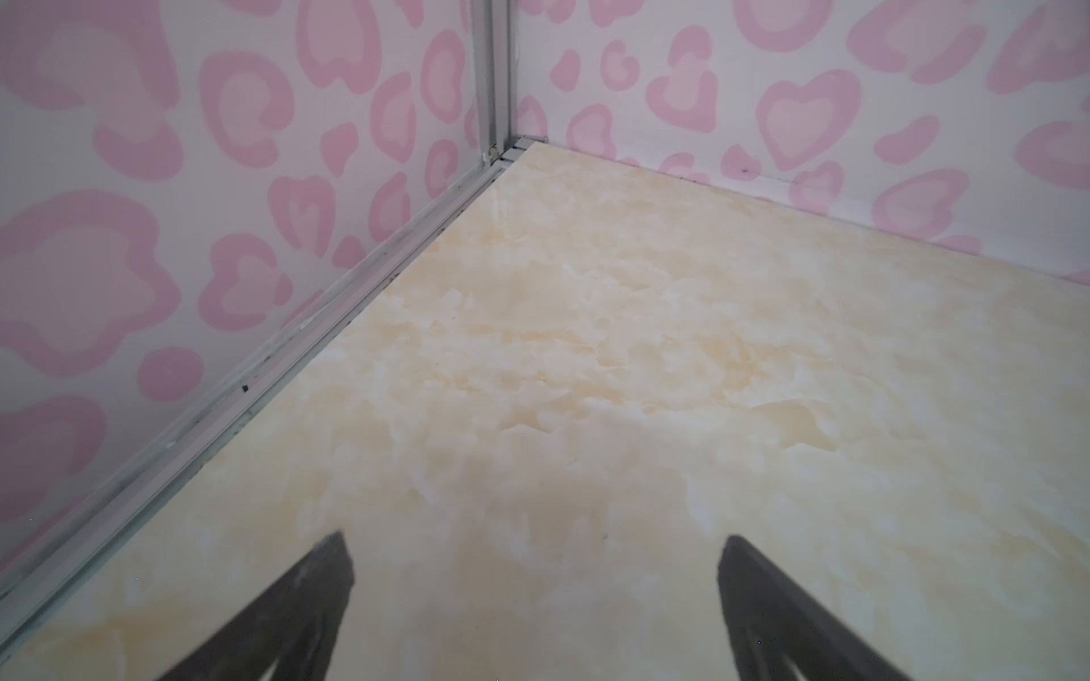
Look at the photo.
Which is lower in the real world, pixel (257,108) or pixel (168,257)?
Pixel (168,257)
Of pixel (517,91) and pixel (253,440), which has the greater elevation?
Pixel (517,91)
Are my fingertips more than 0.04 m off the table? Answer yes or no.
Yes
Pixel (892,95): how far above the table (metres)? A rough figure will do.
0.08 m
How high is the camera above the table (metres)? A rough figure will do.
0.19 m
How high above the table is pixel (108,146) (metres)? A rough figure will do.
0.10 m
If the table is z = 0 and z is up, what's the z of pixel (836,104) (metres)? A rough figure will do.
0.07 m
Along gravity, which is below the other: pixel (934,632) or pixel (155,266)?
Pixel (934,632)
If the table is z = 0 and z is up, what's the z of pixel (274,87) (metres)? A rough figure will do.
0.09 m
